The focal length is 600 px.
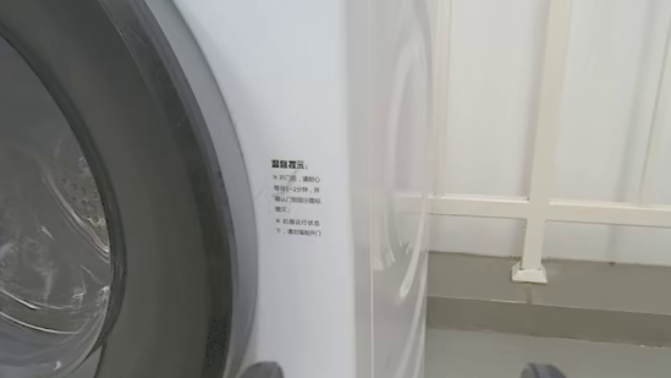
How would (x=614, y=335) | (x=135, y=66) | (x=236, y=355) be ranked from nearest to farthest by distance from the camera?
(x=135, y=66), (x=236, y=355), (x=614, y=335)

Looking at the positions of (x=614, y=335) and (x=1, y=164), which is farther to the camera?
(x=614, y=335)

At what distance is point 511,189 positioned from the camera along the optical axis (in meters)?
1.180

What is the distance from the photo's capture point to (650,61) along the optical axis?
1089mm

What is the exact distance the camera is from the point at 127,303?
377mm

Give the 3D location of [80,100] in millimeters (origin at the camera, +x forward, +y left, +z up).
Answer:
(344, 138, 46)

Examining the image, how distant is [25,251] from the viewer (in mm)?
479

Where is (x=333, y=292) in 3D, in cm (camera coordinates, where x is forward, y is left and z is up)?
(37.2, 0.2, -6.5)

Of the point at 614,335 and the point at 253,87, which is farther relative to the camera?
the point at 614,335

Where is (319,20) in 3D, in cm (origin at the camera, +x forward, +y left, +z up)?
(33.3, 0.8, 8.8)

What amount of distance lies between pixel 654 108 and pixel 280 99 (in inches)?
38.27

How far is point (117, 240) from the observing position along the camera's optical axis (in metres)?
0.366

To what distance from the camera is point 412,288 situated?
1.973 feet

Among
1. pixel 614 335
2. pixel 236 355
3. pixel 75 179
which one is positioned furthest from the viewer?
pixel 614 335

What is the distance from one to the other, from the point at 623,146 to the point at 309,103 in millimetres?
967

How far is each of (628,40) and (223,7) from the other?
37.92 inches

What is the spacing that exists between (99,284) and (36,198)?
7.7 cm

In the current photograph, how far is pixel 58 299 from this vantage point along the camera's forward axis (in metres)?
0.477

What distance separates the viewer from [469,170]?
1.190 metres

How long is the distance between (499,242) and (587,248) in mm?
192

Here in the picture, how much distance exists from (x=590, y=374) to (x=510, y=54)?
0.593 meters

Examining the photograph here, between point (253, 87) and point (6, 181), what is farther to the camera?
point (6, 181)

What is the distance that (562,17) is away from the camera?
1.040 meters
